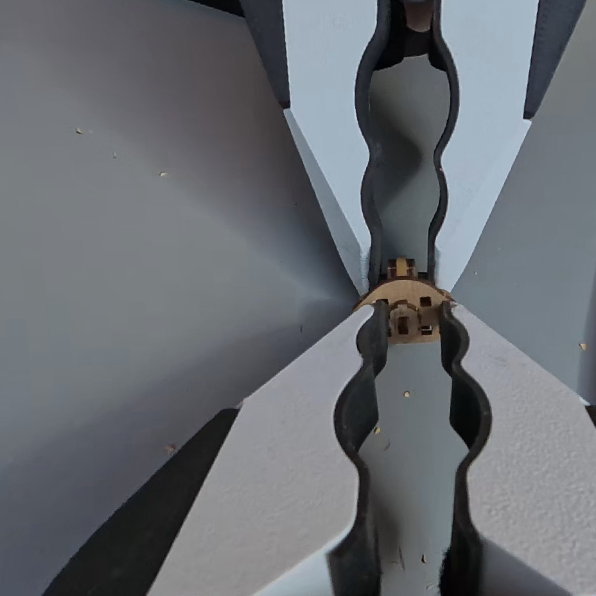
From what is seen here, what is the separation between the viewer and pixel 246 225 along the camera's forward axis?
0.19 metres

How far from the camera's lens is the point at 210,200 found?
0.20 m

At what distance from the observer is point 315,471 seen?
0.08 metres

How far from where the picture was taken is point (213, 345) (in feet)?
0.56

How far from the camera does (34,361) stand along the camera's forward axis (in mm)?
168

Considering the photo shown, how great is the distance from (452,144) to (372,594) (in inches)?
5.02

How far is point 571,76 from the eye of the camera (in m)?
0.24

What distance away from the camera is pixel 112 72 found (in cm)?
21.9

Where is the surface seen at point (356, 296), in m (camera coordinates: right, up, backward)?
(0.022, 0.000, -0.181)

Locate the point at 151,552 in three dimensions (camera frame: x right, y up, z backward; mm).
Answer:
(-18, -35, -73)

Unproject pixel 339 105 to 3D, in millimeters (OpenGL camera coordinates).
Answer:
(14, 52, -149)

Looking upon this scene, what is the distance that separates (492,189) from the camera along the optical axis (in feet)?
0.48

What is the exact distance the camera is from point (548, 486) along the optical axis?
0.227 feet
